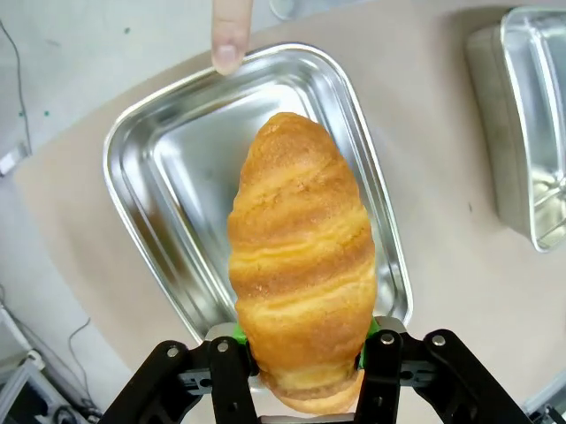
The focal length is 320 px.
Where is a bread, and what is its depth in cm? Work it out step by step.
Location: (303, 256)
Edges: (229, 266), (374, 260)
Apparent size = sqrt((374 - 229)**2 + (266 - 260)**2) = 145 px
Physical size ~ 5.0 cm
Depth = focal length * physical size / apparent size = 320 * 5.0 / 145 = 11.0 cm
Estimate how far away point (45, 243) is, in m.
0.198
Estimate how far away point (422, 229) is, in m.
0.230
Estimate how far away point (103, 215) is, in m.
0.197
